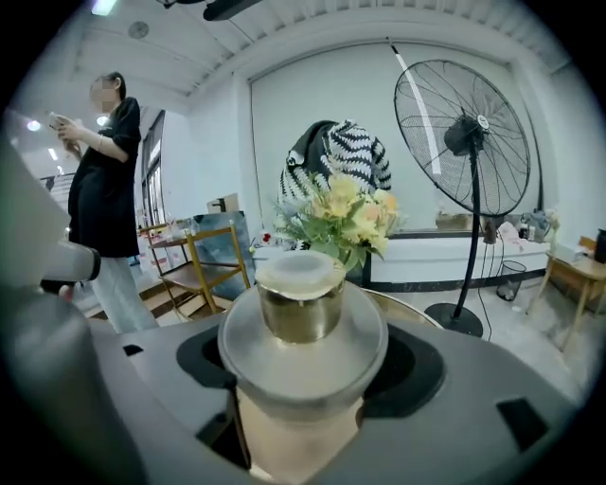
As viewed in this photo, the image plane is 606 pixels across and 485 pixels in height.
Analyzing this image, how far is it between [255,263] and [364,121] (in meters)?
1.749

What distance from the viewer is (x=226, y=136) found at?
1272 mm

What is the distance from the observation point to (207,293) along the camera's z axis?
51.2cm

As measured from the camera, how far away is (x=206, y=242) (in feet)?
3.240

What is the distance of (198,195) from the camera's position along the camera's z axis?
1.639 meters

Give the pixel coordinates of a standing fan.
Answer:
(463, 132)

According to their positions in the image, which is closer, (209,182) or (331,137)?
(331,137)

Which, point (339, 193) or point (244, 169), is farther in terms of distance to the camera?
point (244, 169)

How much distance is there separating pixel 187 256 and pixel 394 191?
1.818 m

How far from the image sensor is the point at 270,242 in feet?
4.746

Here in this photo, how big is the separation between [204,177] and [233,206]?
71.8 cm

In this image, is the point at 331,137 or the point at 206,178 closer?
the point at 331,137

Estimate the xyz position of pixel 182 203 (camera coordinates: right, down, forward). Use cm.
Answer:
(-195.3, -61.4, 185.0)

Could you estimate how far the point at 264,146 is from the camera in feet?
4.487

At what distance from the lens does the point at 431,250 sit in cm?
86.4

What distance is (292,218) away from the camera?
0.294 metres

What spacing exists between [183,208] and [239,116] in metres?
1.643

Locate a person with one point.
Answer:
(110, 188)

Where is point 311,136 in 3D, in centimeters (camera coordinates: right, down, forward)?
(4.5, -54.0, 63.9)

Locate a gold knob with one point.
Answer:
[301,312]
